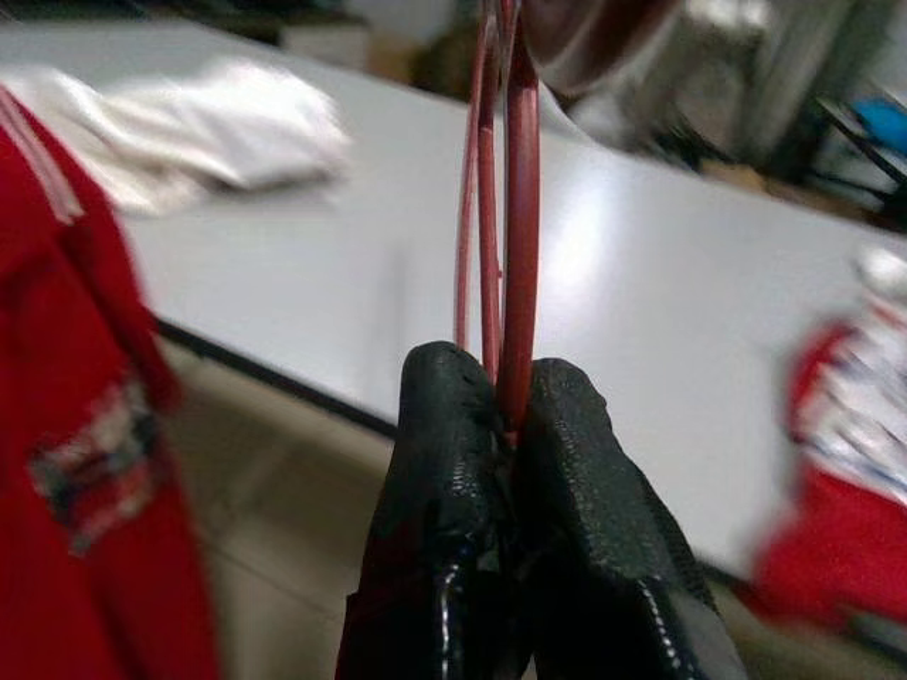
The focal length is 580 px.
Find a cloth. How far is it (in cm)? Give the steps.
Position in the image: (159, 140)
Endpoints: (172, 80), (177, 209)
Span in pixels = √((177 − 172)² + (209 − 80)²) = 129 px
Real span ≈ 10.0 cm
Distance from the camera = focal length × real span ÷ span in pixels = 580 × 10.0 ÷ 129 = 45.0 cm
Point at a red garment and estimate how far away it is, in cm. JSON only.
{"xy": [82, 488], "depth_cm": 29.5}
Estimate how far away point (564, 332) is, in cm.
37.5
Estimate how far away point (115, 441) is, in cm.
30.5
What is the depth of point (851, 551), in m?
0.23
